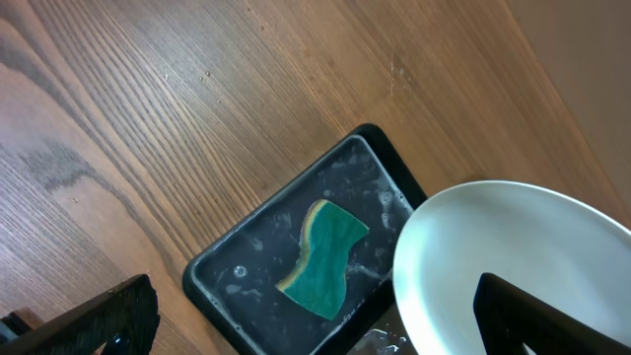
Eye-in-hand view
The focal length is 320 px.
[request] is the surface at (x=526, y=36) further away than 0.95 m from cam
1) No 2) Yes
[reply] 1) No
